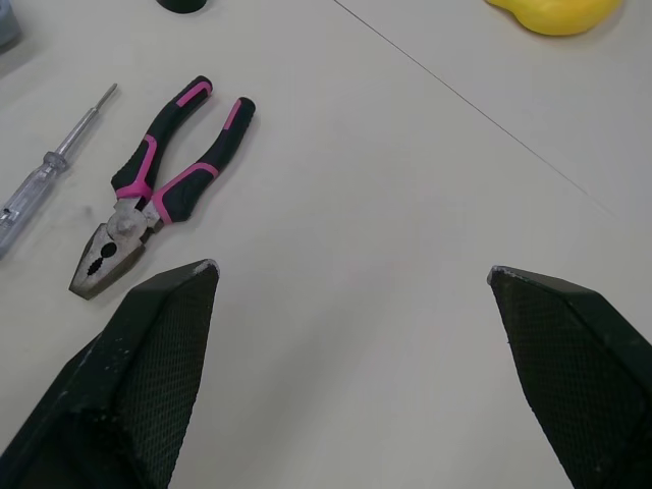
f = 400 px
**Question:** What's the camera's distance to the surface at (197, 205)? Reply in plain English.
**Answer:** Looks like 24.0 centimetres.

**Question:** Tell me the distance from the viewpoint to the surface at (17, 19). Reply in plain English.
**Answer:** Maybe 25.9 centimetres.

**Question:** I'd like the distance from the camera to the surface at (321, 312). Reply in plain English.
**Answer:** Depth: 23.0 centimetres.

**Question:** So how far away from us is the surface at (56, 193) in this picture? Reply in plain English.
**Answer:** I'd estimate 22.8 centimetres.

**Question:** Which of the surface at (579, 355) or the surface at (32, 264) is the shorter distance from the camera? Reply in plain English.
**Answer:** The surface at (579, 355) sits closer.

**Question:** Please give distance of the surface at (32, 264) from the surface at (197, 205). Reply in plain English.
**Answer:** It's about 9.3 centimetres.

